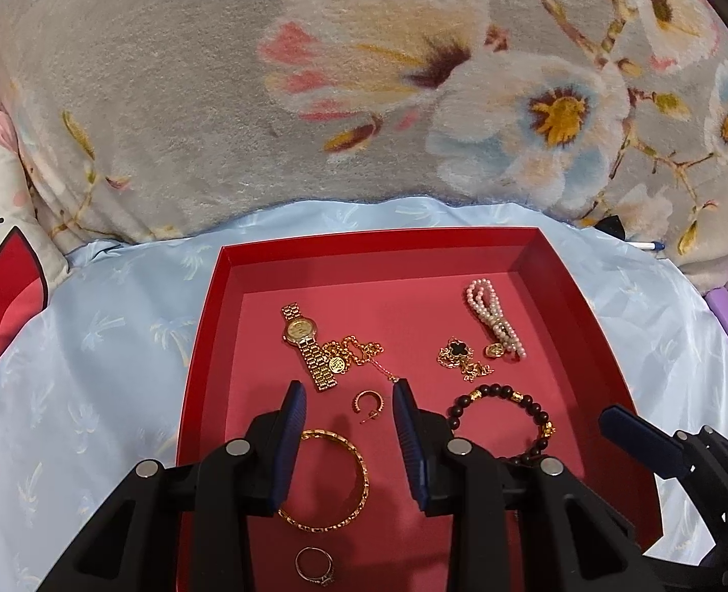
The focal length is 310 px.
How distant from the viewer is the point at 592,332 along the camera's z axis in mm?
162

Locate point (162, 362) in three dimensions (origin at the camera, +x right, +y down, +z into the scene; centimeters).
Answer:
(-14.6, 4.7, 19.1)

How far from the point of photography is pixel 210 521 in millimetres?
45

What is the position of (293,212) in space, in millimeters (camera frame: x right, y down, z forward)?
(-71, -86, 306)

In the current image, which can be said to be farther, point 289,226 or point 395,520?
point 289,226

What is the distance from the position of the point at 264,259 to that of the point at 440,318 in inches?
5.18

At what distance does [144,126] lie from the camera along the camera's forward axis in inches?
8.21

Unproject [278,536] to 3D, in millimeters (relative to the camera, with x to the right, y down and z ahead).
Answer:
(-43, 126, 124)

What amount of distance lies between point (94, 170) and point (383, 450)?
388 mm

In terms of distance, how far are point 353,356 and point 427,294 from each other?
77mm

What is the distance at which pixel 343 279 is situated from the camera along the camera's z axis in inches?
9.28

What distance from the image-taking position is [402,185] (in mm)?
299

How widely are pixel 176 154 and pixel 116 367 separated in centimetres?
20.2

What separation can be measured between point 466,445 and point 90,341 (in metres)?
0.292

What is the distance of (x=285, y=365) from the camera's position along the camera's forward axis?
0.194 m

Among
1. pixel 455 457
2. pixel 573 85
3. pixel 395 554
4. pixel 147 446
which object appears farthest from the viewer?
pixel 573 85

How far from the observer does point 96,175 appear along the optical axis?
0.772 ft

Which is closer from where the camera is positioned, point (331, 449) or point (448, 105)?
point (331, 449)

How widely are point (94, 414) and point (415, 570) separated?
23.8 cm

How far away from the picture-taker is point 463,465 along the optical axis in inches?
2.77

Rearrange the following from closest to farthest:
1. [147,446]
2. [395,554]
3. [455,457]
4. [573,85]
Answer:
[455,457]
[395,554]
[147,446]
[573,85]

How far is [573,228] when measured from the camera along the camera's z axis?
0.304m

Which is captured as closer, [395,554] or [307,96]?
[395,554]
